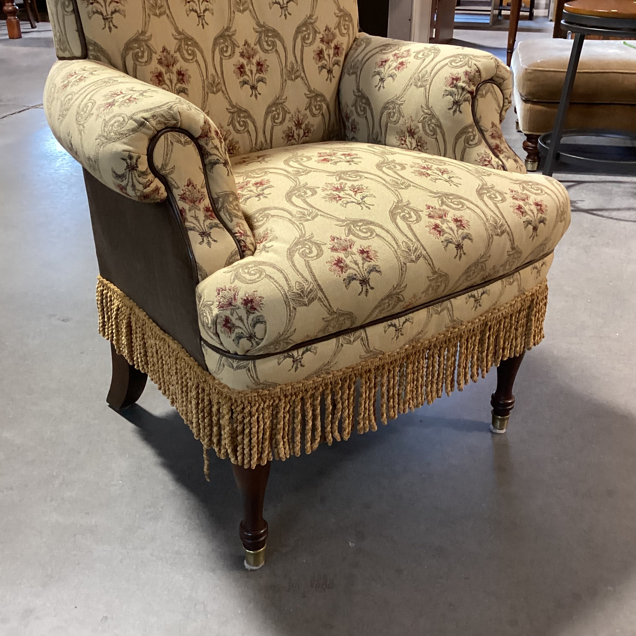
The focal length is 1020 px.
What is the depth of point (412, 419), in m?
2.089
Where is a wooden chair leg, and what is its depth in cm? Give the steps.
Position in the image: (252, 512)
Opposite edges: (251, 468), (253, 568)
Size in the image = sqrt((253 - 251)^2 + (568 - 468)^2) = 100 px
Actual size ≈ 16.4 cm
Distance = focal length * actual size / size in the image = 1020 * 16.4 / 100 = 167.3 cm
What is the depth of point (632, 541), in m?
1.777
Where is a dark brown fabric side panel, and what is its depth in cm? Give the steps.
Position in the image: (147, 261)
Opposite edges: (86, 172), (206, 368)
Size in the image = sqrt((206 - 86)^2 + (368 - 172)^2) = 230 px
Actual size ≈ 37.2 cm
Distance = focal length * actual size / size in the image = 1020 * 37.2 / 230 = 165.0 cm
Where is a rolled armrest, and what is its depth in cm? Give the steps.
Position in the image: (170, 161)
Opposite edges: (53, 65), (253, 245)
Size in the image = sqrt((253 - 53)^2 + (245 - 65)^2) = 269 px
Actual size ≈ 40.0 cm
Distance = focal length * actual size / size in the image = 1020 * 40.0 / 269 = 151.7 cm
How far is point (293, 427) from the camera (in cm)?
164.9
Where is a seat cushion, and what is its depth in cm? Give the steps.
Position in the image: (368, 241)
Opposite edges: (199, 284), (566, 192)
Size in the image = sqrt((566 - 199)^2 + (284 - 192)^2) = 378 px
Actual size ≈ 60.3 cm
Distance = focal length * actual size / size in the image = 1020 * 60.3 / 378 = 162.7 cm
